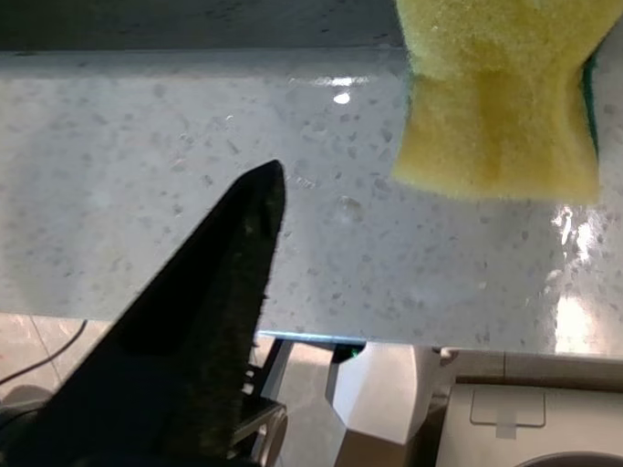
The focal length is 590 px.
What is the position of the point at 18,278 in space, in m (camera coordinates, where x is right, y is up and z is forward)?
(-0.113, -0.018, 0.257)

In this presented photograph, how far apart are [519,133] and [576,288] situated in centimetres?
6.7

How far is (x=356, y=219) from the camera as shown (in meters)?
0.195

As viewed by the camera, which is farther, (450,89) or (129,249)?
(129,249)

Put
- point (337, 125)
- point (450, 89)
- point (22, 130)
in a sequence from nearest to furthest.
point (450, 89) < point (337, 125) < point (22, 130)

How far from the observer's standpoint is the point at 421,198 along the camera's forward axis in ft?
0.598

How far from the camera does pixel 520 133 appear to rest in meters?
0.140

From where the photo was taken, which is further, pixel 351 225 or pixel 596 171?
pixel 351 225

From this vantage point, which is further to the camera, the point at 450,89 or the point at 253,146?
the point at 253,146

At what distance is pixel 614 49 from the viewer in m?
0.139

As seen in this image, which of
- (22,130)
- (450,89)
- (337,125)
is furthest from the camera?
(22,130)

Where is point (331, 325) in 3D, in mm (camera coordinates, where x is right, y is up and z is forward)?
(9, -34, 221)

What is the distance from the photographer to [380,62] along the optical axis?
17.1cm

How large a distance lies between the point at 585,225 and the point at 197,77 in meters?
0.129

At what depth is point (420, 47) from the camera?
0.142 metres

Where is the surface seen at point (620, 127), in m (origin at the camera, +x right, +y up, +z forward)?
(0.084, 0.029, 0.147)

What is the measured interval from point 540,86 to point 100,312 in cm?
19.5

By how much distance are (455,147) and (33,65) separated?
14.9cm

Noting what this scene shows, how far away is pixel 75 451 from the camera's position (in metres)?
0.070

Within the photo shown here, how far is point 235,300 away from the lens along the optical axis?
0.310 ft

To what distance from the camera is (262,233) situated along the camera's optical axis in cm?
11.0

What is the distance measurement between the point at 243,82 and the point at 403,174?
2.38 inches

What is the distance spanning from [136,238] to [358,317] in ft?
0.283
